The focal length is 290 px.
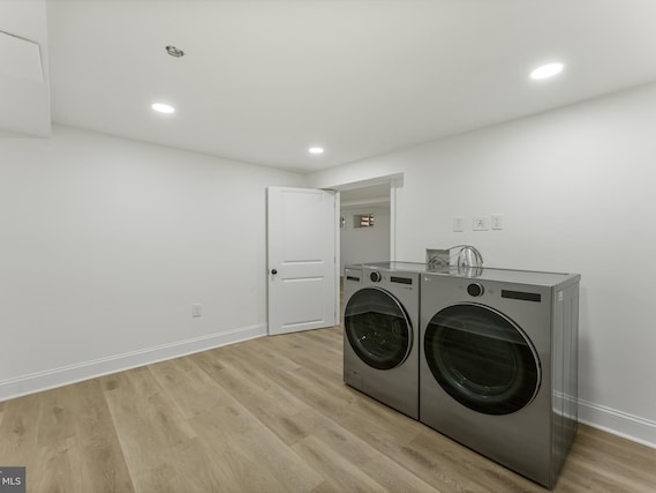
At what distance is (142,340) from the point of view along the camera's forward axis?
2.81 meters

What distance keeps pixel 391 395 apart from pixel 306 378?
81 cm

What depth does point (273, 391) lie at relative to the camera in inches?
92.0

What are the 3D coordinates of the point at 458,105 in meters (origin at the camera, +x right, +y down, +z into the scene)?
(0.93, -1.01, 2.13)

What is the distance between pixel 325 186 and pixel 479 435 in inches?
124

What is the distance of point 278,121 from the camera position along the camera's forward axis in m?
2.37

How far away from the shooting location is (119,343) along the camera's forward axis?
8.78ft

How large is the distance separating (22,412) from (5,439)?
33 cm

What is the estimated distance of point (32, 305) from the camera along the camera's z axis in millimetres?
2239

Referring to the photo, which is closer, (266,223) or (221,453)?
(221,453)

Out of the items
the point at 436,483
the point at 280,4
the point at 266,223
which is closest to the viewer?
the point at 280,4

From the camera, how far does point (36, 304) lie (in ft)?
7.40

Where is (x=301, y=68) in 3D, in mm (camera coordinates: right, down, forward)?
(-154, -999, 1628)

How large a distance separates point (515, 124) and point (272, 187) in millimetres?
2592

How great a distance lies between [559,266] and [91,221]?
3.83 meters

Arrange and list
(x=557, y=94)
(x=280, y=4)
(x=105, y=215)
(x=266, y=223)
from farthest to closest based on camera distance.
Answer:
(x=266, y=223), (x=105, y=215), (x=557, y=94), (x=280, y=4)

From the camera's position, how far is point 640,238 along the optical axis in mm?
1903

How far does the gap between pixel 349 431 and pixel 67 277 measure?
2.61 m

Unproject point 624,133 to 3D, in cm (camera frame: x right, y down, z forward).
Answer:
(188, -72, 195)

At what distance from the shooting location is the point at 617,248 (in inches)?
77.8

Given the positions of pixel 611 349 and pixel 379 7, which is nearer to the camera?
pixel 379 7

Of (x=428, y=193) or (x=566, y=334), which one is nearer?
(x=566, y=334)

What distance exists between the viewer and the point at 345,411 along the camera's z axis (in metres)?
2.10
